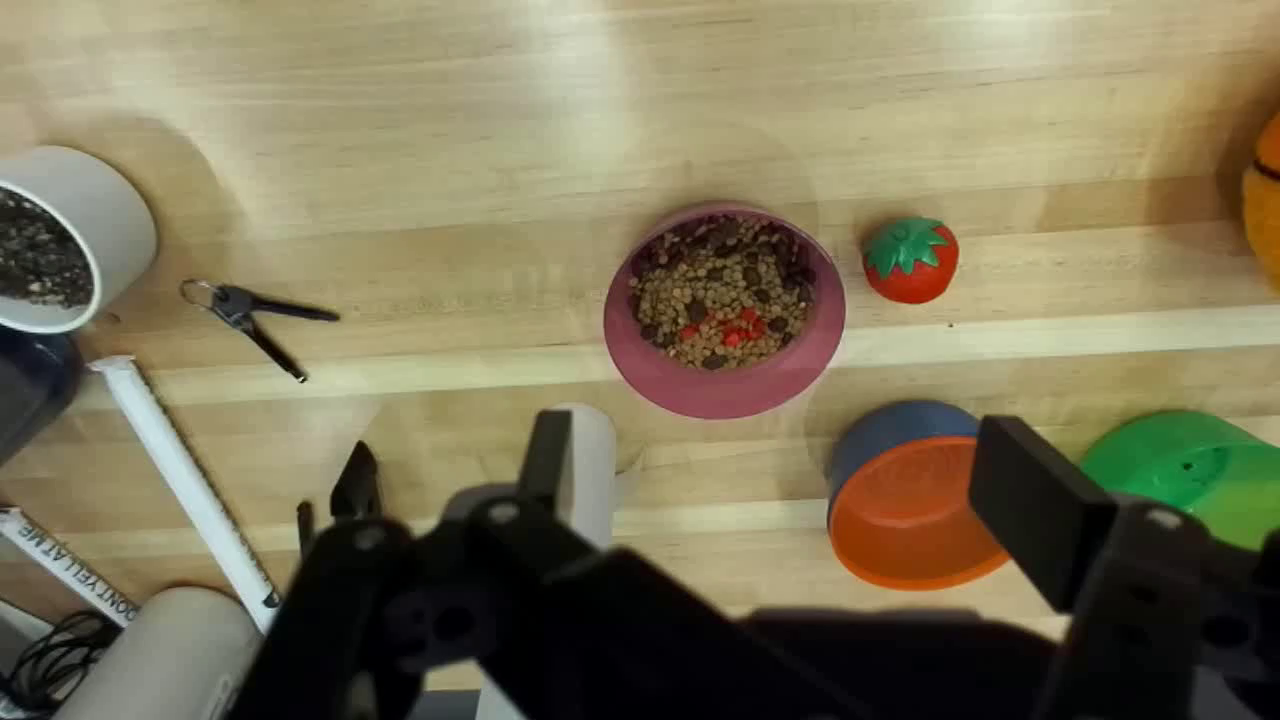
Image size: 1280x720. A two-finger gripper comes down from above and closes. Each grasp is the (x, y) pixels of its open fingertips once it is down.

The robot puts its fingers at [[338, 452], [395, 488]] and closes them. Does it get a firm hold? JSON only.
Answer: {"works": true}

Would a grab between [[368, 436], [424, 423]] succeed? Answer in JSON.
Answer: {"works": false, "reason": "misses"}

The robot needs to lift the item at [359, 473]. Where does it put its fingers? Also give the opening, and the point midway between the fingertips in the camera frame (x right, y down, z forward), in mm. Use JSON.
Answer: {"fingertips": [[336, 466], [385, 473]], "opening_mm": 30, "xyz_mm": [-176, 69, 463]}

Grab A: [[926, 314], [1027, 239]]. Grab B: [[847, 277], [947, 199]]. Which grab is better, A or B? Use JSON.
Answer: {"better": "B", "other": "misses"}

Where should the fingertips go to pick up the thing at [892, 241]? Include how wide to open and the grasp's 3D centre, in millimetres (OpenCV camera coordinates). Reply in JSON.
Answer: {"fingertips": [[845, 282], [962, 208]], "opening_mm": 66, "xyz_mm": [134, -59, 377]}

